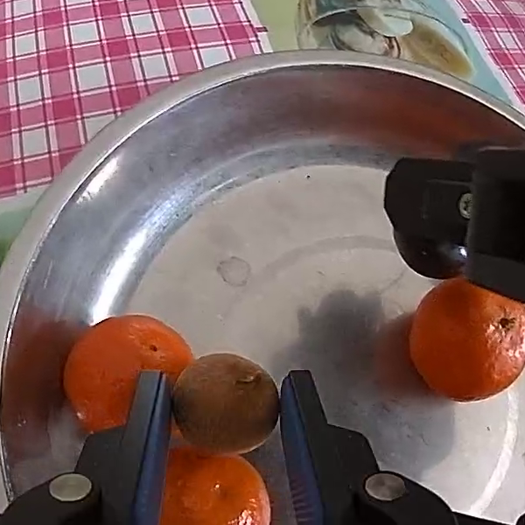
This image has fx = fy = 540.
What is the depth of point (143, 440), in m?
0.093
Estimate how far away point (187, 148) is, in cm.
17.6
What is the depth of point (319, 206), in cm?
19.1
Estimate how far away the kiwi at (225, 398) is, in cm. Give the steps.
Real size: about 2.3 cm
Opposite edges: (225, 353), (225, 453)
Size in pixels = 453 - 353 = 100 px
Depth = focal length * real size / size in pixels = 540 * 2.3 / 100 = 12.4 cm
